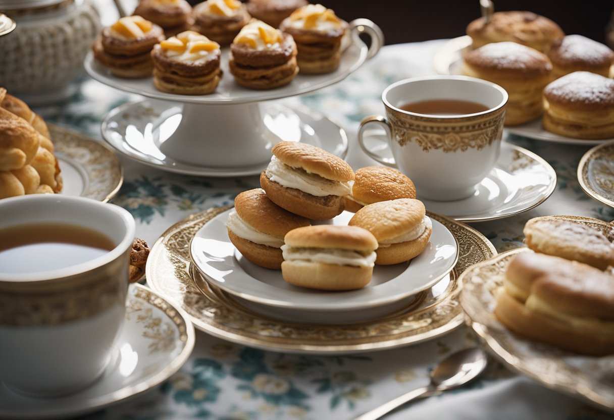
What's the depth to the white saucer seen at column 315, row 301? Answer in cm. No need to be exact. I'd estimate 59 cm.
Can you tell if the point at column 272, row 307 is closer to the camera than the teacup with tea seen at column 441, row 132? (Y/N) Y.
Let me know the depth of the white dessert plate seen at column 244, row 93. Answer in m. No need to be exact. The white dessert plate seen at column 244, row 93 sits about 0.78 m away.
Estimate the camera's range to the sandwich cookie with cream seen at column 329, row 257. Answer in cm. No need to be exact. Looks like 59 cm.
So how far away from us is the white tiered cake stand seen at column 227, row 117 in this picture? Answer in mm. Around 814 mm.
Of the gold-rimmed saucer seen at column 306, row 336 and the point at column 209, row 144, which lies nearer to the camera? The gold-rimmed saucer seen at column 306, row 336.
